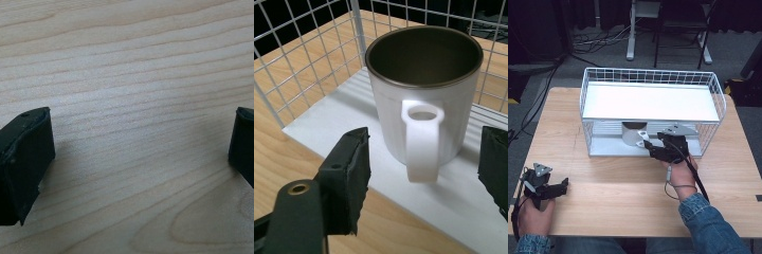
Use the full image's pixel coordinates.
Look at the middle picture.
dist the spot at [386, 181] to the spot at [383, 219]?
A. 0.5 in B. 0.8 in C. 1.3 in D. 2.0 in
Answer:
C. 1.3 in
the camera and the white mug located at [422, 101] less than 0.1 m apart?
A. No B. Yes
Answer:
A. No
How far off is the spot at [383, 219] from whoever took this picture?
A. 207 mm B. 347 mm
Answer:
A. 207 mm
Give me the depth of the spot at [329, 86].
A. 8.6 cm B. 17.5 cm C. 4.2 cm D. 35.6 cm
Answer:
D. 35.6 cm
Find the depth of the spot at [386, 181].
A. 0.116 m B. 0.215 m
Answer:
B. 0.215 m
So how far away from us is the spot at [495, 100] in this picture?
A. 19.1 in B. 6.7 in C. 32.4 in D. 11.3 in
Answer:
D. 11.3 in
